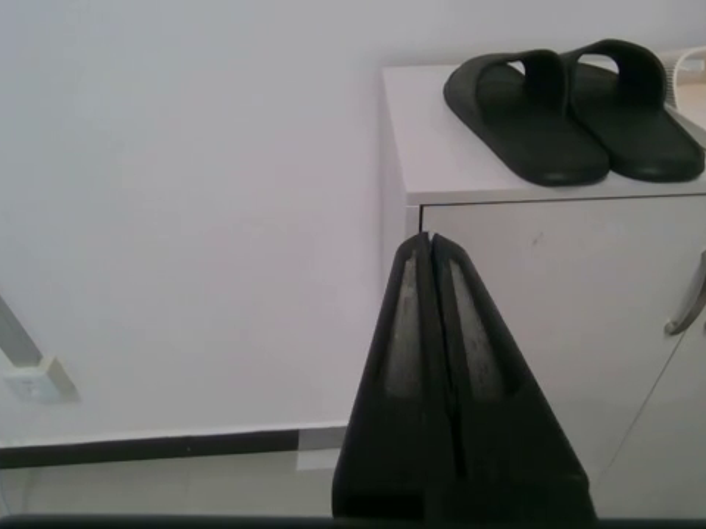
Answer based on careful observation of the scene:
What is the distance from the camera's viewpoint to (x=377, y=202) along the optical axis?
18.78 inches

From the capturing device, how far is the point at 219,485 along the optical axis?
0.705 meters

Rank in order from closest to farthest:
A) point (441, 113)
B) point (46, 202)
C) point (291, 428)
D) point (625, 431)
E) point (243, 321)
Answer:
point (441, 113), point (625, 431), point (46, 202), point (243, 321), point (291, 428)

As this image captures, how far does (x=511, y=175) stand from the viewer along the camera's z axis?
24.0cm

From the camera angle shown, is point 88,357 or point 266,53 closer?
point 266,53

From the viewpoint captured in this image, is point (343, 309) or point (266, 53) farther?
point (343, 309)

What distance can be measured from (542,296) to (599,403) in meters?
0.142

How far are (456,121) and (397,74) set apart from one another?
0.342ft

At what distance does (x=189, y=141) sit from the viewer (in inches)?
17.31

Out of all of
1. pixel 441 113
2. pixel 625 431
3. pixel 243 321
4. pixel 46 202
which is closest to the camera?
pixel 441 113

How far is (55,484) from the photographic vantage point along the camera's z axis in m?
0.718

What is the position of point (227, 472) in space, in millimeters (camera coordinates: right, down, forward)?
(-183, 306, 717)

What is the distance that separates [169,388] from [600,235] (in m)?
0.572

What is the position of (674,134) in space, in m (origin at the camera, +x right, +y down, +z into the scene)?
(0.179, -0.073, 0.254)

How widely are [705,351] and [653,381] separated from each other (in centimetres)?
4.1

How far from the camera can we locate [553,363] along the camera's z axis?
1.050ft

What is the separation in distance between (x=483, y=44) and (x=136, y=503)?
2.390 feet

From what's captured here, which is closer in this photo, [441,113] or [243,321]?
[441,113]

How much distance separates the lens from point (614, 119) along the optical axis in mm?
270

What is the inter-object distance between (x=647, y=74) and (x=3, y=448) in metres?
0.880

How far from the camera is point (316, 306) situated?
1.845 ft

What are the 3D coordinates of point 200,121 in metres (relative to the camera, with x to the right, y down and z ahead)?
(-0.131, -0.124, 0.429)

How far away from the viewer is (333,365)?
2.066ft
